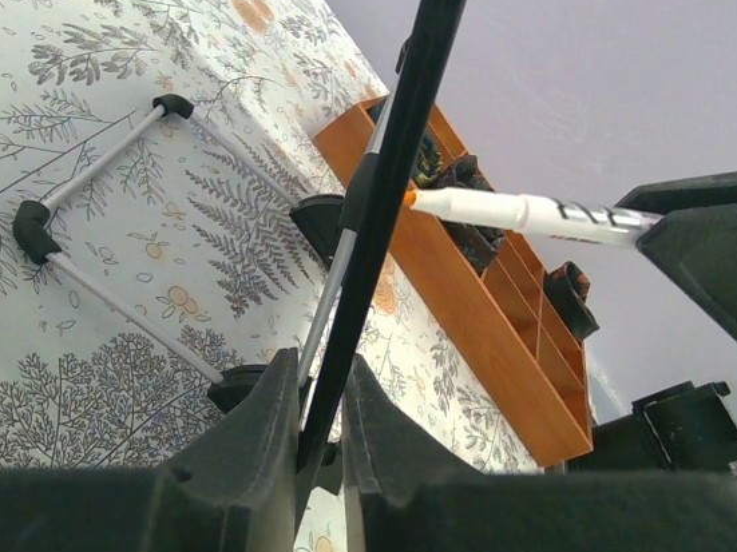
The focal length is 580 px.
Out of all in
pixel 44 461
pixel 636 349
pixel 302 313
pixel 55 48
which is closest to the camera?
pixel 44 461

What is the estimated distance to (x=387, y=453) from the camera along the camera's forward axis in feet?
0.266

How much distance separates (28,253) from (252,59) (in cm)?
31.0

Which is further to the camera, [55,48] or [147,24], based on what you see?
[147,24]

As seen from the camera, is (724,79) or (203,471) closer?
(203,471)

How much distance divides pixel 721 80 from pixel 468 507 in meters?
0.838

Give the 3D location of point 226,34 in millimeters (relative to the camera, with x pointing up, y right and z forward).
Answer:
(192, -113, 453)

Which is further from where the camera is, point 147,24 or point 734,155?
point 734,155

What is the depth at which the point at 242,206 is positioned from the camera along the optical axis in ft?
1.150

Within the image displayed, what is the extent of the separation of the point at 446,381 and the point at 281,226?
18.4 cm

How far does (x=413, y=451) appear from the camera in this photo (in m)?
0.083

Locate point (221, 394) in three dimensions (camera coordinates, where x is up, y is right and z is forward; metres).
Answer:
(-0.053, -0.066, 0.252)

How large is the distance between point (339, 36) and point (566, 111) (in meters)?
0.311

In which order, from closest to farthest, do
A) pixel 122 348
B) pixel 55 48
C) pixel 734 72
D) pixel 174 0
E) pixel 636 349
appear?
1. pixel 122 348
2. pixel 55 48
3. pixel 174 0
4. pixel 734 72
5. pixel 636 349

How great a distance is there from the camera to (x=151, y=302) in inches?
9.96

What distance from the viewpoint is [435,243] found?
1.568 ft

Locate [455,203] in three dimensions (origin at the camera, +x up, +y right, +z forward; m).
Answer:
(0.018, 0.022, 0.149)

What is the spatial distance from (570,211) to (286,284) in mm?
219

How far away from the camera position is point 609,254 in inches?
32.55

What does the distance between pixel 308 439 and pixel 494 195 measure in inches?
3.09

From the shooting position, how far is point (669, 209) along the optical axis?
17.6 cm

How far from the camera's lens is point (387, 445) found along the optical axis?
0.084 m

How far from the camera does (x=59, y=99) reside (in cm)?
26.8
